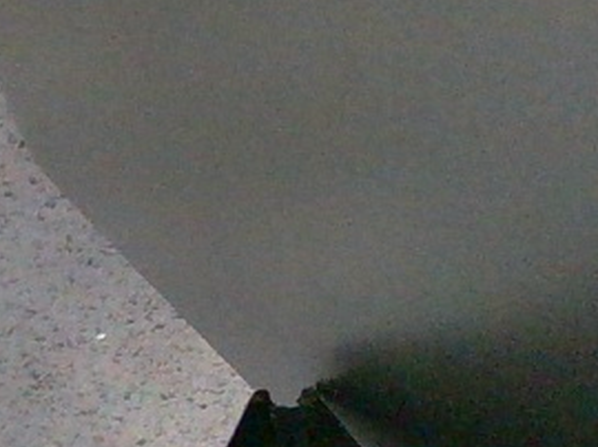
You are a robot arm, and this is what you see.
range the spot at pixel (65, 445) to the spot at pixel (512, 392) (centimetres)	26
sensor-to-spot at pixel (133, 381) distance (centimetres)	29
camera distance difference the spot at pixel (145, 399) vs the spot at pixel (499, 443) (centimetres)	21
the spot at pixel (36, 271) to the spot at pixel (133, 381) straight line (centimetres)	5
